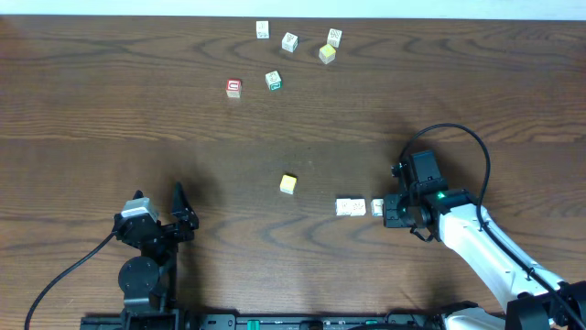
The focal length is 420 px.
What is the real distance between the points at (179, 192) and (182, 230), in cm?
7.0
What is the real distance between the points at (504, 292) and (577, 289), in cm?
7.2
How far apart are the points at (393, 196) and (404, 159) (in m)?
0.111
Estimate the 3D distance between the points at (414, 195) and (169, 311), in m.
0.455
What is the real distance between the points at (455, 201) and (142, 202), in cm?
53.1
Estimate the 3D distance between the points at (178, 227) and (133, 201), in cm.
11.2
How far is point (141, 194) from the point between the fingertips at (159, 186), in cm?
3.8
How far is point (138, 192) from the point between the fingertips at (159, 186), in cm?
3.8
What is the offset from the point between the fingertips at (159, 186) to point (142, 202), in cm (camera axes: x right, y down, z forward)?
-3.2, 2.8, 0.2
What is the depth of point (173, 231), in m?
0.685
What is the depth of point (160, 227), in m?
0.690
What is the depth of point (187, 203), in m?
0.743
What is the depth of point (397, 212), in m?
0.793
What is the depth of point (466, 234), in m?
0.556
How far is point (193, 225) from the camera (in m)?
0.730
